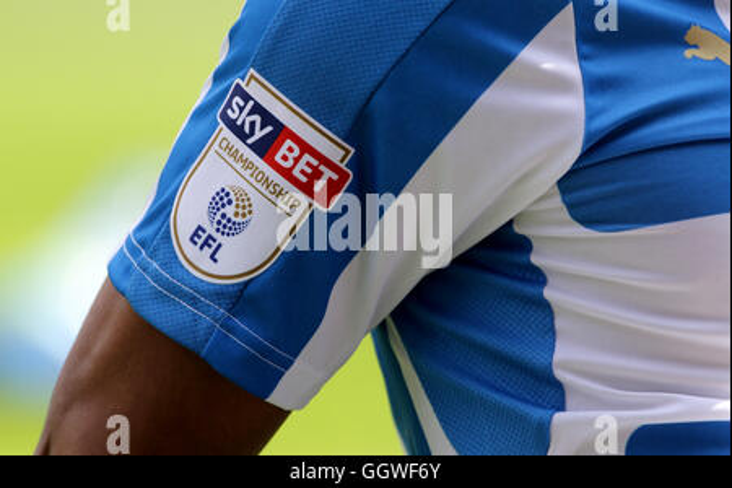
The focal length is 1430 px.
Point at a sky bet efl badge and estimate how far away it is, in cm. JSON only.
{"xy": [256, 184], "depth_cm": 58.5}
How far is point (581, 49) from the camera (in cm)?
59.9
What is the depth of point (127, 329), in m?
0.601
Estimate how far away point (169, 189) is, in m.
0.599
